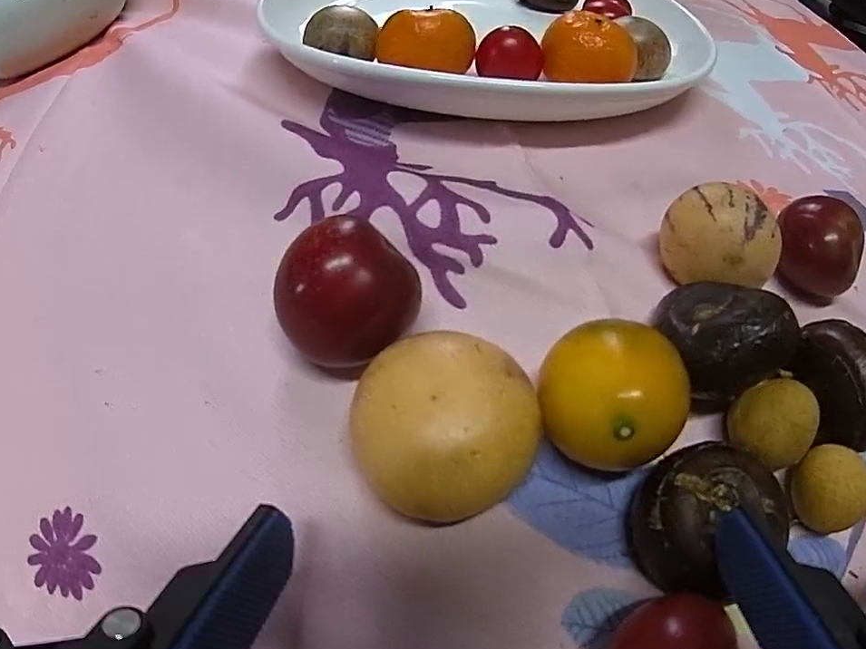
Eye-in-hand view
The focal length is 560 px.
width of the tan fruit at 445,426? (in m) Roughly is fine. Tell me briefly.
roughly 0.04 m

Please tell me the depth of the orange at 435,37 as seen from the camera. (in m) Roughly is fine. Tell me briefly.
Its depth is about 0.21 m.

